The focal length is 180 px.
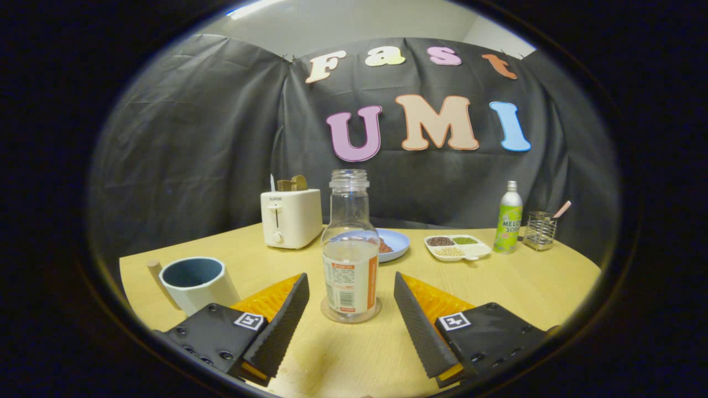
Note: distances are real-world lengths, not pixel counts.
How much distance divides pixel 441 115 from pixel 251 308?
0.898 metres

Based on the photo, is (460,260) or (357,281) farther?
(460,260)

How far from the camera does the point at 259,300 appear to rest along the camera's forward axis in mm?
90

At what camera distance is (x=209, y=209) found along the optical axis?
0.640 metres

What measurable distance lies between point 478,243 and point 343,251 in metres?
0.398

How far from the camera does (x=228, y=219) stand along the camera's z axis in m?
0.753

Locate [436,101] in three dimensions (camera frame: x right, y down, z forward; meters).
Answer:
(0.363, -0.558, 0.652)

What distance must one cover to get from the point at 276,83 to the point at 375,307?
1.607 m

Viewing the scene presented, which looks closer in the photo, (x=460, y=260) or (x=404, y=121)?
(x=460, y=260)

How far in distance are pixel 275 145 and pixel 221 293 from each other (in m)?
1.214

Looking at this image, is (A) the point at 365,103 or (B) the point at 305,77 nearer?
(A) the point at 365,103

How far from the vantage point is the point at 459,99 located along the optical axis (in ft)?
1.975

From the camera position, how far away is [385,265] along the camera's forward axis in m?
0.356

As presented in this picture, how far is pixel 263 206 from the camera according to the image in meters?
0.436

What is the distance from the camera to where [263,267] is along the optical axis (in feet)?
1.098

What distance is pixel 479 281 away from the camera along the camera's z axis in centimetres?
24.3

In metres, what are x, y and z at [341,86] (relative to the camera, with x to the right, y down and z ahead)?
(-0.098, -0.808, 0.844)

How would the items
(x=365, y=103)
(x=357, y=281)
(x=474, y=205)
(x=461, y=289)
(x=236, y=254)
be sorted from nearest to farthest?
(x=357, y=281) < (x=461, y=289) < (x=236, y=254) < (x=474, y=205) < (x=365, y=103)

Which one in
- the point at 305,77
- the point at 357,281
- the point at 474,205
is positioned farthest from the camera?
the point at 305,77

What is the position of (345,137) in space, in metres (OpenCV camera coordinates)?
(-0.065, -0.404, 0.870)

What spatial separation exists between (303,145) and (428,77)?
845 millimetres

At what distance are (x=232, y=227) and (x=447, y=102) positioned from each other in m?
1.266

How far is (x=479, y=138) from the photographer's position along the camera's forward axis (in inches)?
23.64
